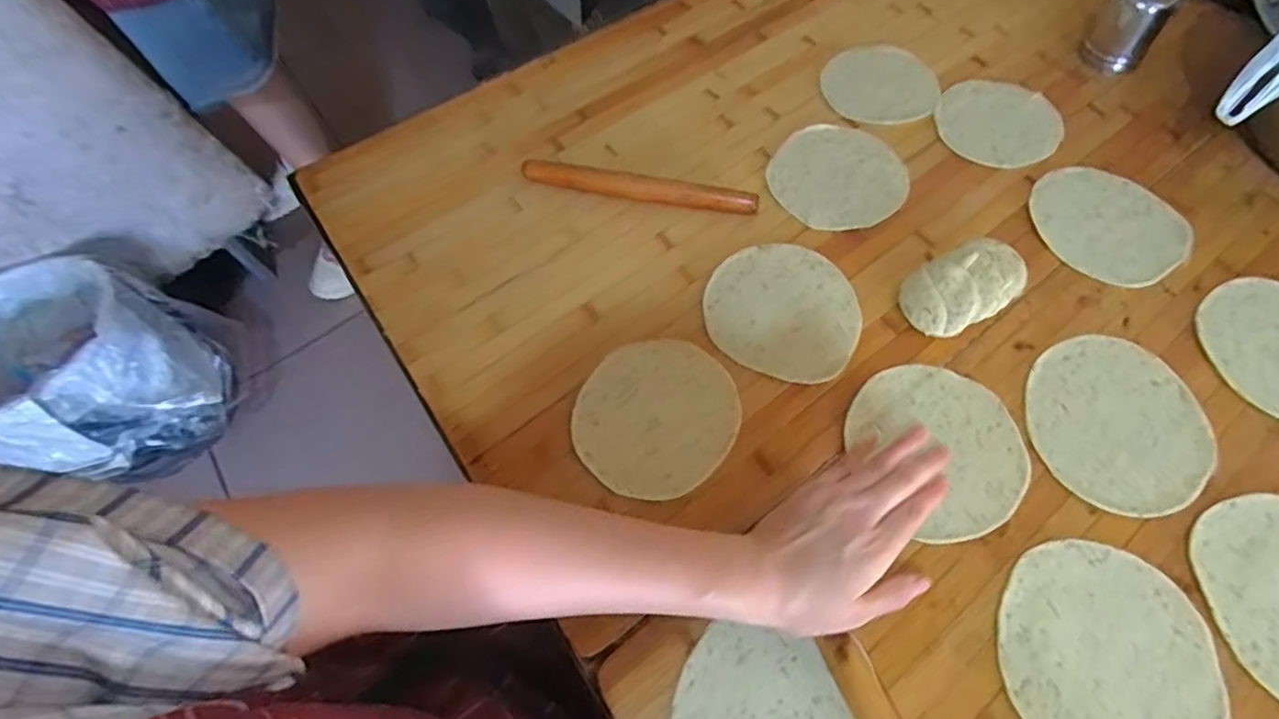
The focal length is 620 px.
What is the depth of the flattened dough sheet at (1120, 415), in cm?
47.6
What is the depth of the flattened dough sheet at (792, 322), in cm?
54.2
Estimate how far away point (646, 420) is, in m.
0.49
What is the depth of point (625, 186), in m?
0.60
